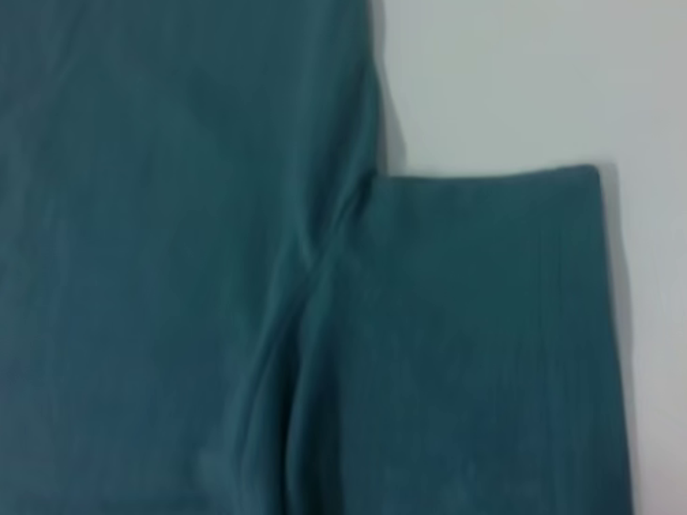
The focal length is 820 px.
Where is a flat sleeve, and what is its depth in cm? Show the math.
Pixel: (484, 342)
Edges: (303, 367), (616, 350)
Size in pixels = sqrt((616 - 303)^2 + (367 - 350)^2) = 313 px
Real size ≈ 10.1 cm
Depth = focal length * real size / size in pixels = 820 * 10.1 / 313 = 26.5 cm
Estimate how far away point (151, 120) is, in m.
0.357
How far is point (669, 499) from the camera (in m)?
0.210
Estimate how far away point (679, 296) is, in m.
0.229
